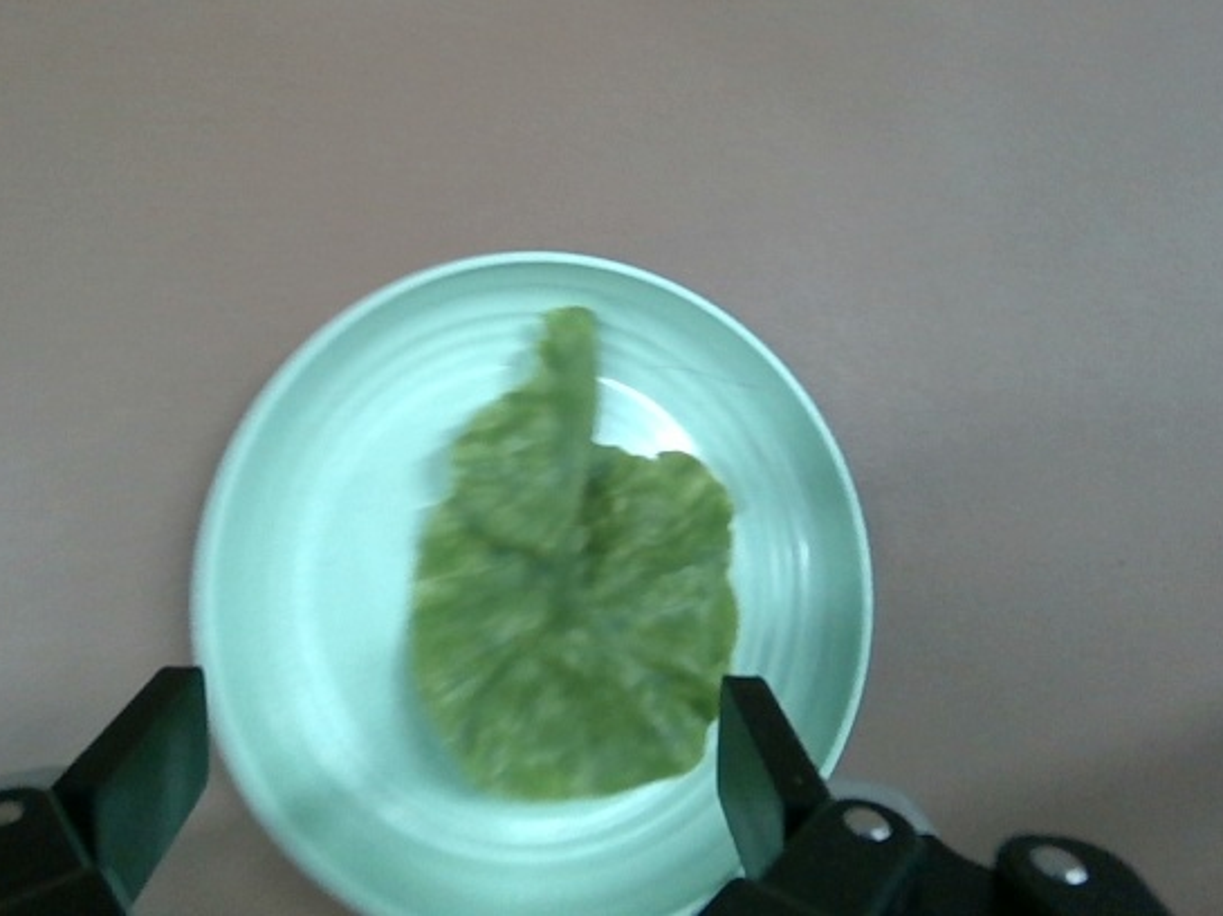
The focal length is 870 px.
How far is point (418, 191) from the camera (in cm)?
29.3
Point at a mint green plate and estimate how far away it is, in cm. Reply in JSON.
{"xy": [328, 477], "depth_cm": 25.9}
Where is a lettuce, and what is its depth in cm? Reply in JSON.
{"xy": [573, 602], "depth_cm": 25.9}
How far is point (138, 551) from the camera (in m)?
0.256
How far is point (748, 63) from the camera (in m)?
0.326
